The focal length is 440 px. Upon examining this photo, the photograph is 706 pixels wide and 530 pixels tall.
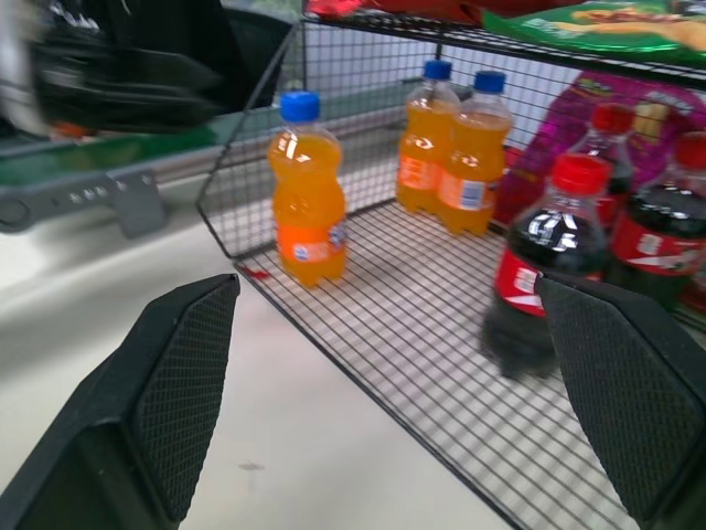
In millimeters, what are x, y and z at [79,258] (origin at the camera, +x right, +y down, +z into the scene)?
(-256, -4, 411)

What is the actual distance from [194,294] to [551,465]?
0.871ft

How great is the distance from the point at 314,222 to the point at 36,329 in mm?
231

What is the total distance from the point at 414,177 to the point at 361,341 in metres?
0.217

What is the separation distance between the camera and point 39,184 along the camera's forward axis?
1.217 feet

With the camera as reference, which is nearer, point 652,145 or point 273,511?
point 273,511

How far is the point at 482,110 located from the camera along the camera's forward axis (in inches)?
15.96

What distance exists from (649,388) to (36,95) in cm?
28.3

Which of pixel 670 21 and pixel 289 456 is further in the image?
pixel 289 456

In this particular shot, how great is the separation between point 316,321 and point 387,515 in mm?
157

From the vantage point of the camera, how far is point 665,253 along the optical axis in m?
0.305

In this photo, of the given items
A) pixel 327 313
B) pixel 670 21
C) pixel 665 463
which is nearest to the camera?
pixel 665 463

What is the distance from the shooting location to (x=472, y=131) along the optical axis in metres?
0.412

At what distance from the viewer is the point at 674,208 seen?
0.969 feet

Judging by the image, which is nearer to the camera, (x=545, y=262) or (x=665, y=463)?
(x=665, y=463)

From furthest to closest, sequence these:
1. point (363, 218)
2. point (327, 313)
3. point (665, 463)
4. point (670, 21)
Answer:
1. point (363, 218)
2. point (327, 313)
3. point (670, 21)
4. point (665, 463)

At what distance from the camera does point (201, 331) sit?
7.9 centimetres

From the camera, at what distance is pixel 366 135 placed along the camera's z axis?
621mm

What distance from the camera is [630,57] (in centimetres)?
17.6

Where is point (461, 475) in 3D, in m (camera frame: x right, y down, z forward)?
(0.067, 0.125, 0.255)

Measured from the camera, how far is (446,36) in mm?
258

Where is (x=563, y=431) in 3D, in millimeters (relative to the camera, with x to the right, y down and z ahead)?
(141, 111, 285)

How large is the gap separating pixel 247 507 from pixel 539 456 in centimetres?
17.8
